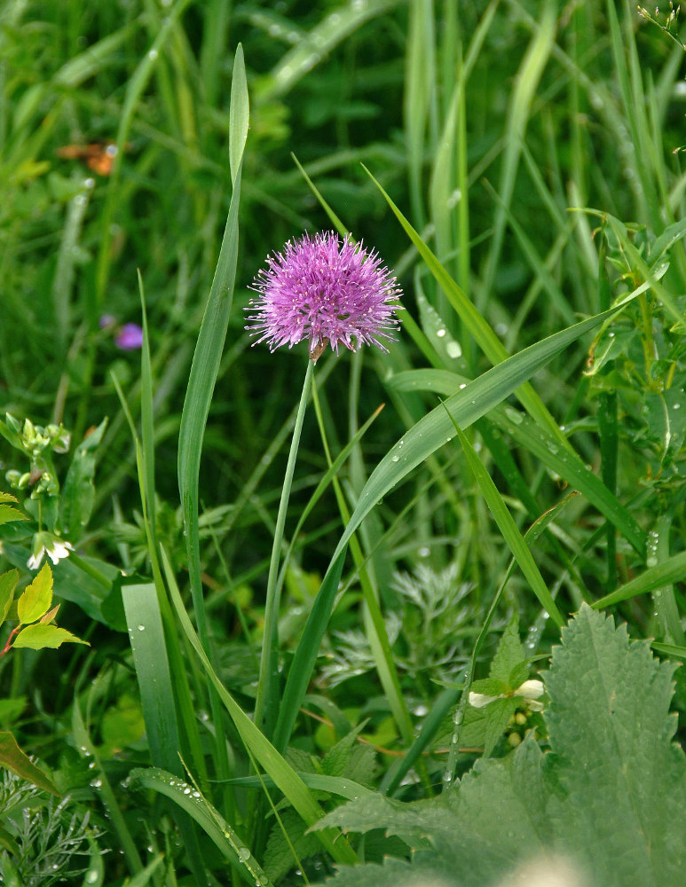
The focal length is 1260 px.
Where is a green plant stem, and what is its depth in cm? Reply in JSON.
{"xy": [273, 592], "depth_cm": 33.9}
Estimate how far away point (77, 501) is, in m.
0.36
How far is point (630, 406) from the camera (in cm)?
39.8
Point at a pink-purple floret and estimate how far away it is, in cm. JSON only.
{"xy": [324, 296], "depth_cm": 32.7}
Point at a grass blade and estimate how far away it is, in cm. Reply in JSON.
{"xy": [402, 467], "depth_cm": 33.5}
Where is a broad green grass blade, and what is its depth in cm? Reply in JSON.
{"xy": [209, 351], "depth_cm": 34.0}
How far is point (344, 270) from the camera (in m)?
0.33
